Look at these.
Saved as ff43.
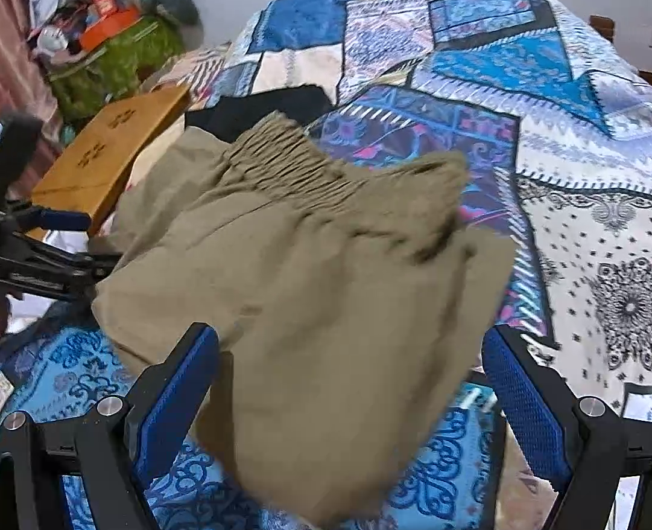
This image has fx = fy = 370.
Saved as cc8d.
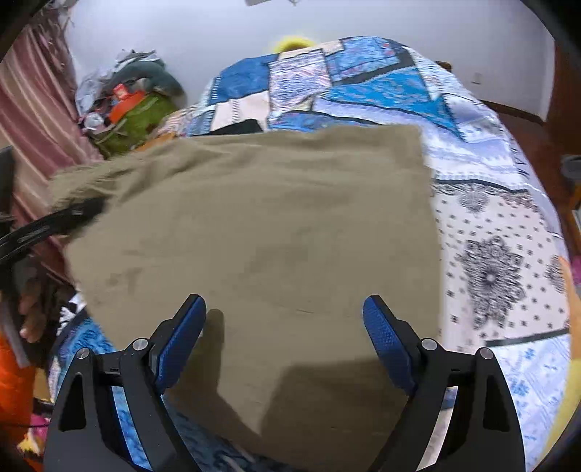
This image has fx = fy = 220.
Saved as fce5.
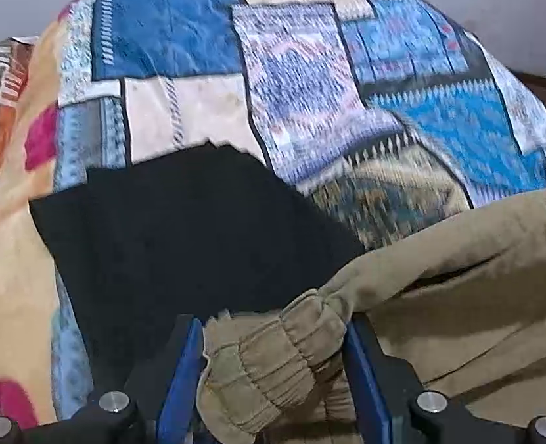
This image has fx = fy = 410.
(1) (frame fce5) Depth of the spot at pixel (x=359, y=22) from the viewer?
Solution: 58.0 cm
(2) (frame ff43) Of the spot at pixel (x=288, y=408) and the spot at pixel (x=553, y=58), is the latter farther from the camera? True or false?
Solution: true
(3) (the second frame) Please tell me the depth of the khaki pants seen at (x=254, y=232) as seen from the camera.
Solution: 15.4 cm
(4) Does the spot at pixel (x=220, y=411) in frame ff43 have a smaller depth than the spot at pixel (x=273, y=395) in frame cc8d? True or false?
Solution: false
